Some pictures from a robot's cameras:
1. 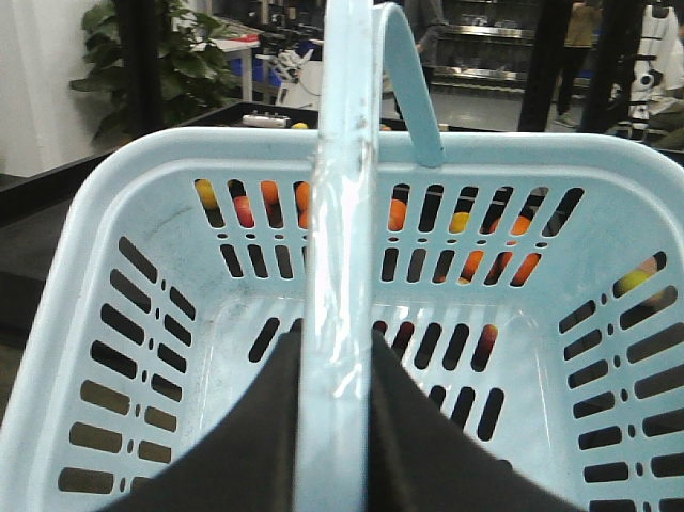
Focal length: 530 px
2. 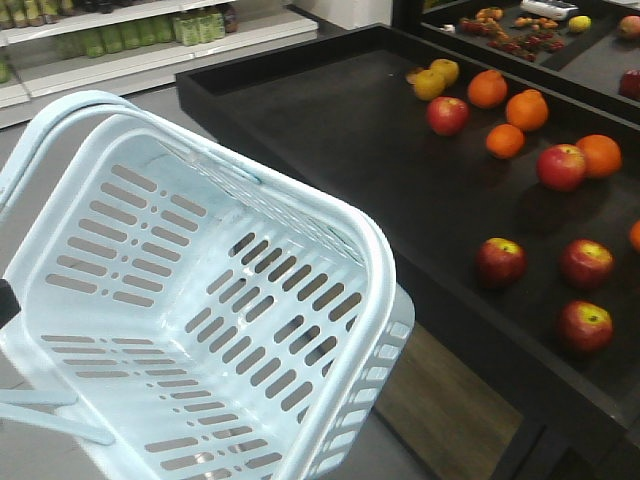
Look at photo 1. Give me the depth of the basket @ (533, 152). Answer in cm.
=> 23.6 centimetres
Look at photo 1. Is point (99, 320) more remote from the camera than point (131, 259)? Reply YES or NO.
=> NO
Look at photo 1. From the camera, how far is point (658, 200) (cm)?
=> 23.2 centimetres
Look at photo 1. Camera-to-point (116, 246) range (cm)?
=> 24.2 centimetres
